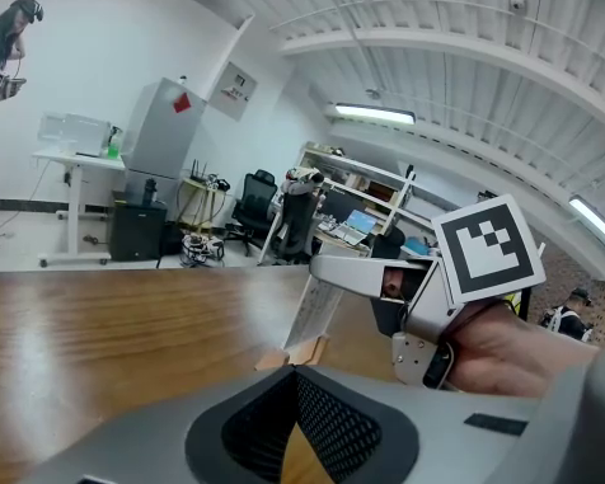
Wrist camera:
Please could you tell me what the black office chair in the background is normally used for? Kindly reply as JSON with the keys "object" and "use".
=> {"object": "office chair", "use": "sitting on, usually while working at a desk"}
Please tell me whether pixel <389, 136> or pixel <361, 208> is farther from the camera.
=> pixel <389, 136>
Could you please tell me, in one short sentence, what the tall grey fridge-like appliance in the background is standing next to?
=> It is standing next to a white table on wheels.
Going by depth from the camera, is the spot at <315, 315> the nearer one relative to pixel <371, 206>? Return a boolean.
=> true
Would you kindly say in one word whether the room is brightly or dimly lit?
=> Brightly
